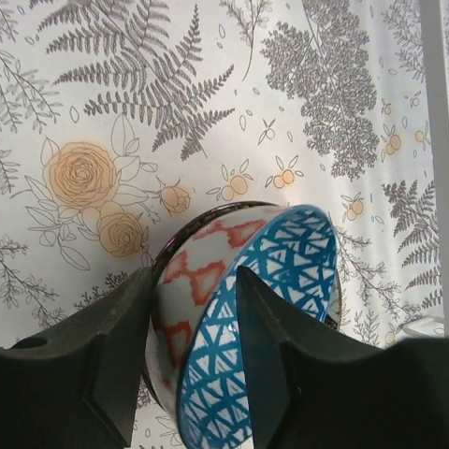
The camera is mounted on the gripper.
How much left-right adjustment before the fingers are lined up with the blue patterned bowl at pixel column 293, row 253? 5.0 cm right
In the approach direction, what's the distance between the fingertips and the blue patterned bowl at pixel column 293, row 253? 2.8 cm
